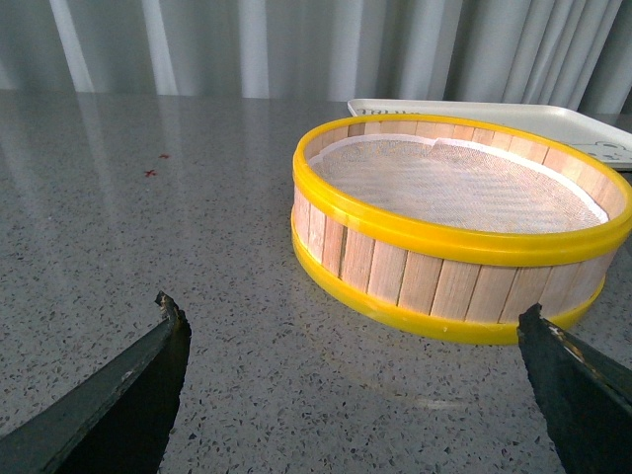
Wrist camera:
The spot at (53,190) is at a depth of 350 millimetres.
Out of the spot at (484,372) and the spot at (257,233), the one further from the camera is the spot at (257,233).
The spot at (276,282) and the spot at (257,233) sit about 63 millimetres from each other.
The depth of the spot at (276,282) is 249 millimetres.
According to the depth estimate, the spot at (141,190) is 357 millimetres from the camera.
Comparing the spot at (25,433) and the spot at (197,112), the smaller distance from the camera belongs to the spot at (25,433).
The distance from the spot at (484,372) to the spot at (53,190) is 371 millimetres.
